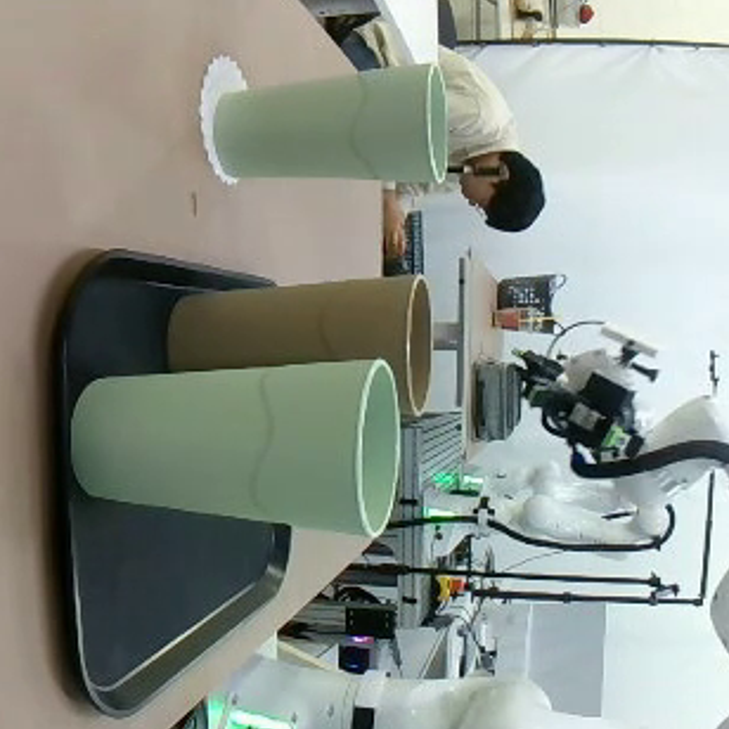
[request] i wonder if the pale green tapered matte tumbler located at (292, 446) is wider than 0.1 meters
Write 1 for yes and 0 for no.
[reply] 0
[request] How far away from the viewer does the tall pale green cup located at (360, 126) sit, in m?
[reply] 0.535 meters
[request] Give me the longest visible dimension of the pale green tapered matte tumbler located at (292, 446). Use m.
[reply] 0.165 meters
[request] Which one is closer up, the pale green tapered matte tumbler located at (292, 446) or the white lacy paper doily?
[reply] the pale green tapered matte tumbler
